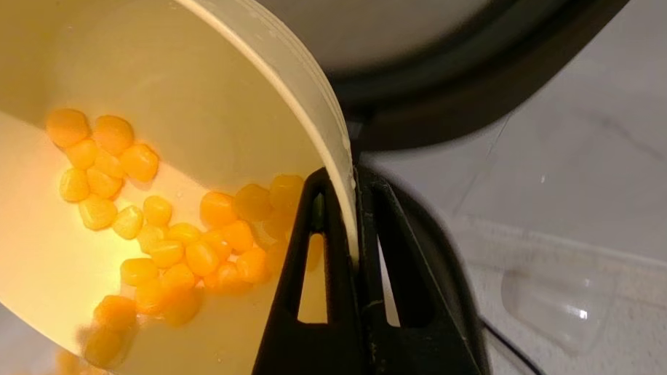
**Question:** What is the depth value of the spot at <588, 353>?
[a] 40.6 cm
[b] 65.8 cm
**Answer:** a

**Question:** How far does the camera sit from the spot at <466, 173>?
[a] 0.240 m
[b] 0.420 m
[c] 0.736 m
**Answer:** b

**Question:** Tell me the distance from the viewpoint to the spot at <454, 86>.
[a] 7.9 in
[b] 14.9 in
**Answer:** a

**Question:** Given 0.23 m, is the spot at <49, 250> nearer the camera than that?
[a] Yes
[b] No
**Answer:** a

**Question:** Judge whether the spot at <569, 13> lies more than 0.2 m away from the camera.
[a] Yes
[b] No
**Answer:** b

